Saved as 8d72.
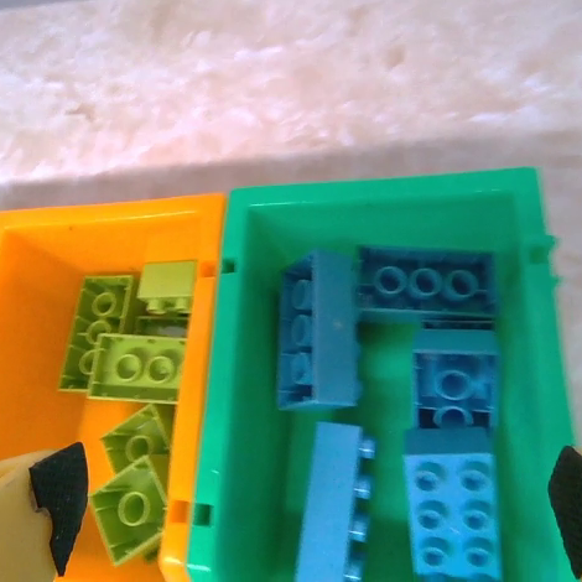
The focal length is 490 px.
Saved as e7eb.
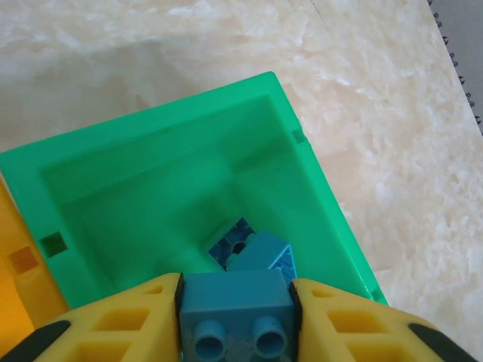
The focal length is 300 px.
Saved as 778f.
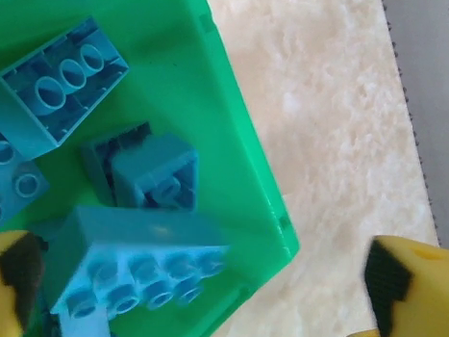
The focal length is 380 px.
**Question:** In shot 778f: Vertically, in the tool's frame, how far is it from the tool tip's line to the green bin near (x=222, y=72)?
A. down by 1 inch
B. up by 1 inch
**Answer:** B. up by 1 inch

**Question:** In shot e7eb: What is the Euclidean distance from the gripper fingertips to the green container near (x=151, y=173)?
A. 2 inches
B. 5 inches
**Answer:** B. 5 inches

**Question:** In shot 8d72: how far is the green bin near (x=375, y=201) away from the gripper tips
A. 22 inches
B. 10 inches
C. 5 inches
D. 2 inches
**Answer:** C. 5 inches

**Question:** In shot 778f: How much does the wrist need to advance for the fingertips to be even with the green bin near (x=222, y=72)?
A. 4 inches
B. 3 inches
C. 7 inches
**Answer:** B. 3 inches

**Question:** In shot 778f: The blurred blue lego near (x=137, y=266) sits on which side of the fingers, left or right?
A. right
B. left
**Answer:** B. left

